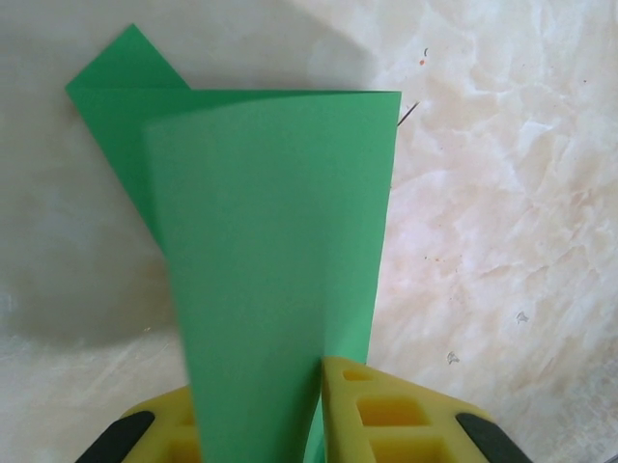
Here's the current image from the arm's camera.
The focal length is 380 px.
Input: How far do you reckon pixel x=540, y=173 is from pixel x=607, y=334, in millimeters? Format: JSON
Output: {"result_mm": 204}
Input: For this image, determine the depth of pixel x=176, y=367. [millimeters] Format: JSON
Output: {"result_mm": 108}
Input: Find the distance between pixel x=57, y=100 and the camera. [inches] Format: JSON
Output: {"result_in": 3}
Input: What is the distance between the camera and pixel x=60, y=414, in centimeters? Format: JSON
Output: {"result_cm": 10}
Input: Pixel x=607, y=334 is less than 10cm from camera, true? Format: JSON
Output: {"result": false}
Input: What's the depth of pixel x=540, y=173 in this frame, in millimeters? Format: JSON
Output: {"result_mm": 164}
